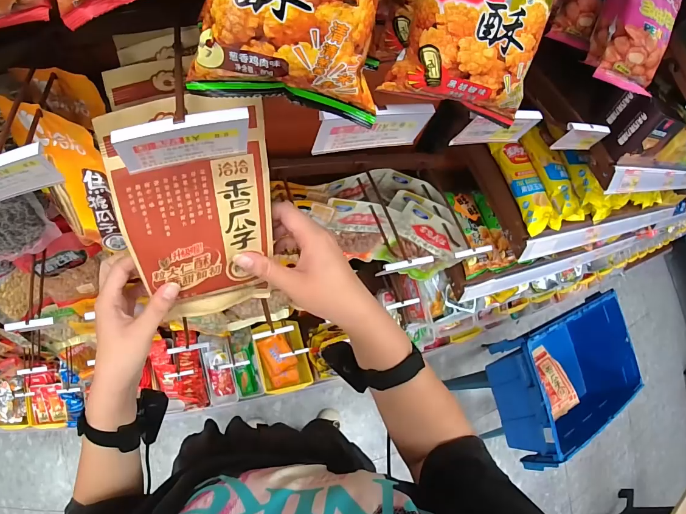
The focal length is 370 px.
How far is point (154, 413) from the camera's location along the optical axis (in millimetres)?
363

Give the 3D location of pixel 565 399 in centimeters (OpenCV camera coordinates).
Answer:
(69.3, 42.3, 93.0)

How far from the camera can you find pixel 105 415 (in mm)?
292

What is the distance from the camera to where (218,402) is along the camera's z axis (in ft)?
3.763

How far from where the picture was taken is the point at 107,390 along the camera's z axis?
294mm

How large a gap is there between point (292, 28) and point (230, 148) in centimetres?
10.6

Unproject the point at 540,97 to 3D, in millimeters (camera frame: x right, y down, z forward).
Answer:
(236, -183, 363)

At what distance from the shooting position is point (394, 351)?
1.188 ft

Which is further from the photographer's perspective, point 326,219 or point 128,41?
point 326,219

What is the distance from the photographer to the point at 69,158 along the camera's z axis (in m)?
0.256

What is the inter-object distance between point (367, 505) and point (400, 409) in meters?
0.131

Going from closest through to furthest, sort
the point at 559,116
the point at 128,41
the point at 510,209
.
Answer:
the point at 128,41 → the point at 559,116 → the point at 510,209

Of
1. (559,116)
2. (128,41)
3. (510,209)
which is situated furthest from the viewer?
(510,209)

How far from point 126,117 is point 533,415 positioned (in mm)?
1165

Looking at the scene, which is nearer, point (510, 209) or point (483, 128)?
point (483, 128)

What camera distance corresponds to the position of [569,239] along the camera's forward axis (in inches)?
23.34

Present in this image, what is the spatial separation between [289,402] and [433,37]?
1.423 metres

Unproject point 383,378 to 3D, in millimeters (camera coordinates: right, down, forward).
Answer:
(44, 126, 373)

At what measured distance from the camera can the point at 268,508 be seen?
0.260 metres

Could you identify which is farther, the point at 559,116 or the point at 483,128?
the point at 559,116

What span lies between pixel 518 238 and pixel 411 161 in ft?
0.789

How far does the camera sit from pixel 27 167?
0.502 feet

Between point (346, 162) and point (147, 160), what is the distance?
0.446 metres
